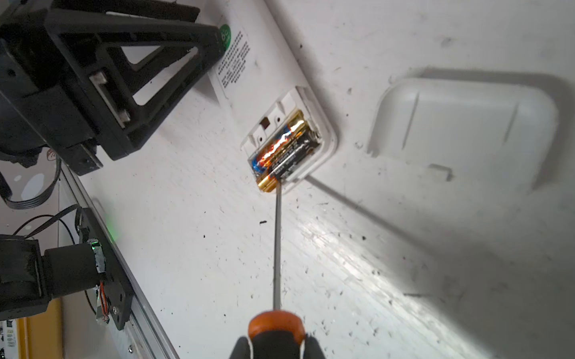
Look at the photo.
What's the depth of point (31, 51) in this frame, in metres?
approx. 0.120 metres

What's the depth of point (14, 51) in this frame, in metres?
approx. 0.110 metres

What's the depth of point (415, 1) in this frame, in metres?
approx. 0.109 metres

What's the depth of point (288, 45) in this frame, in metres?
approx. 0.152 metres

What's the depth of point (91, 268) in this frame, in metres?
approx. 0.351 metres

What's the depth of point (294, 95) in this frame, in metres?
approx. 0.131 metres

